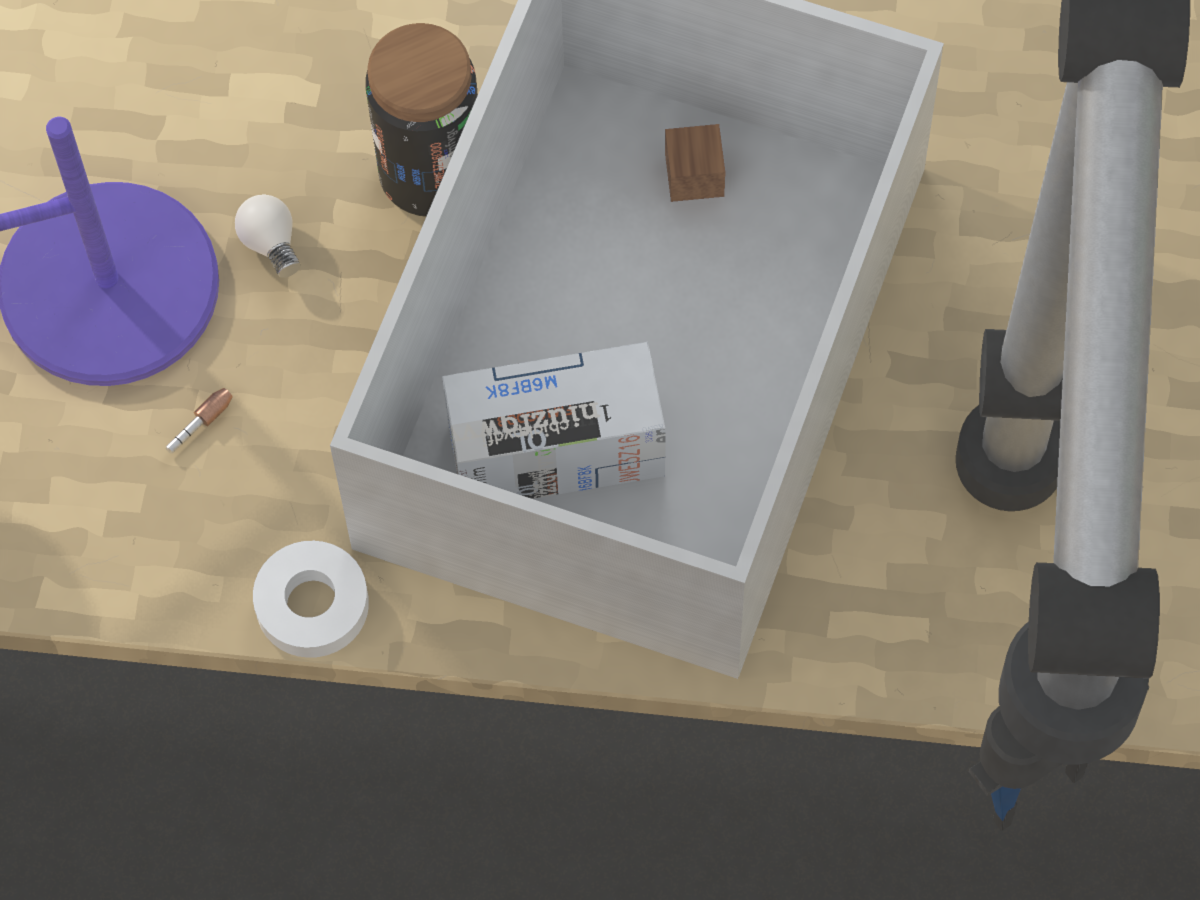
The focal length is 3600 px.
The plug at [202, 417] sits 2.31 m from the camera.
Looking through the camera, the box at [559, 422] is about 2.23 m away.
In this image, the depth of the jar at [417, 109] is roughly 2.25 m.
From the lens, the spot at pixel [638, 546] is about 2.11 m away.
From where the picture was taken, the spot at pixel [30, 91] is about 2.42 m away.
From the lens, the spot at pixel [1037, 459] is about 2.26 m away.
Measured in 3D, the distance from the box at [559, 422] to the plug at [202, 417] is 0.24 m.
